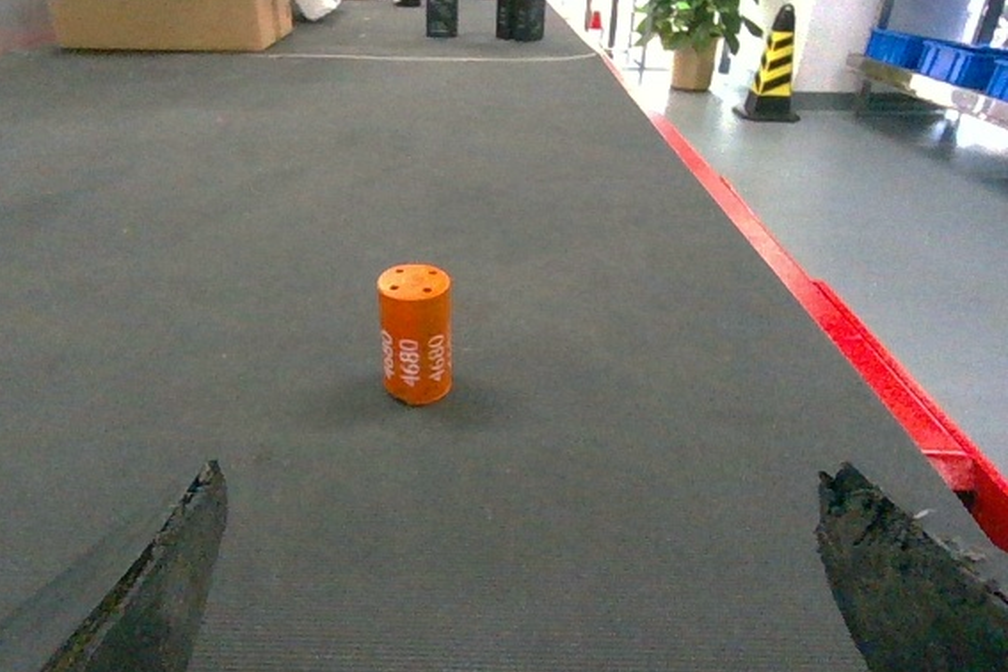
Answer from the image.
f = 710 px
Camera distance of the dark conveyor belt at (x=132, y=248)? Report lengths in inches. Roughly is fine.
26
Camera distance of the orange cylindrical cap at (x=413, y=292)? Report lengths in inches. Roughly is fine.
17
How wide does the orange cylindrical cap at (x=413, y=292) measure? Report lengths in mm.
42
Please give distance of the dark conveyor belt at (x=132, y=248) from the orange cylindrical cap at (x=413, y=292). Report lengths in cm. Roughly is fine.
37
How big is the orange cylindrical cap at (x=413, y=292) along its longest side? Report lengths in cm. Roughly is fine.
9
